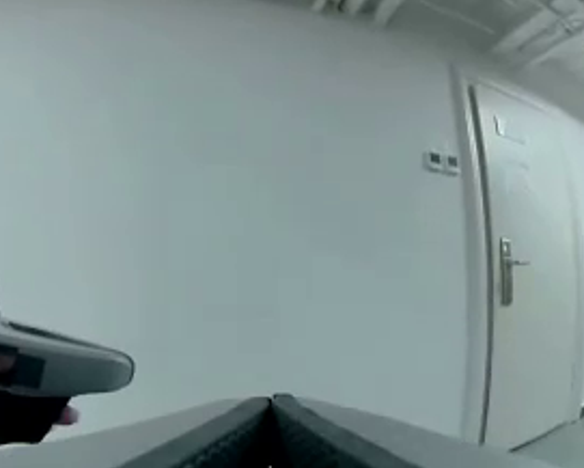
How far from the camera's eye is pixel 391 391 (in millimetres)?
1238

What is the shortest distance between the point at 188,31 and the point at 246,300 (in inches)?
44.58

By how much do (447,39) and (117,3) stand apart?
68.58 inches

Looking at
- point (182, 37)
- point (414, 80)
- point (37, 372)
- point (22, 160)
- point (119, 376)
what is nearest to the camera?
point (37, 372)

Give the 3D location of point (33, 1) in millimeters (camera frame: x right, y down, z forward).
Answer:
(-1141, -1058, 1022)

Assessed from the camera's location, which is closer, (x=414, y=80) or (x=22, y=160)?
(x=22, y=160)

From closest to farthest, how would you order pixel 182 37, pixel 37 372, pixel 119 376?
pixel 37 372 < pixel 119 376 < pixel 182 37

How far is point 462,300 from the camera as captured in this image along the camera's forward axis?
4.604 ft

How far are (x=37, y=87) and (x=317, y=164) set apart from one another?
1163mm

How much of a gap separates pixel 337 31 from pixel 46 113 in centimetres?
132.4

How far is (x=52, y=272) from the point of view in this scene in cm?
94.2

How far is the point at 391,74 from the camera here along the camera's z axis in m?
1.47

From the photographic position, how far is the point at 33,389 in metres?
0.14

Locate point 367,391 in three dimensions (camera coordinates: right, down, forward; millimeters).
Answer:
(305, 625, 1208)

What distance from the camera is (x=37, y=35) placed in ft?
3.33

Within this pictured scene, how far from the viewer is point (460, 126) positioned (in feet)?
5.11

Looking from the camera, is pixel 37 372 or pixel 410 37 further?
pixel 410 37

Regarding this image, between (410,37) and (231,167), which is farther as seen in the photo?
(410,37)

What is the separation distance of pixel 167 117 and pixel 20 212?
25.13 inches

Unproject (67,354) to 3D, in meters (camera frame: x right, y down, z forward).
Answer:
(-0.131, 0.071, 0.160)

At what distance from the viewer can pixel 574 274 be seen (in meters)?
1.70

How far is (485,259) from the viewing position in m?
1.46

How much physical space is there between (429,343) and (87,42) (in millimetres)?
1925
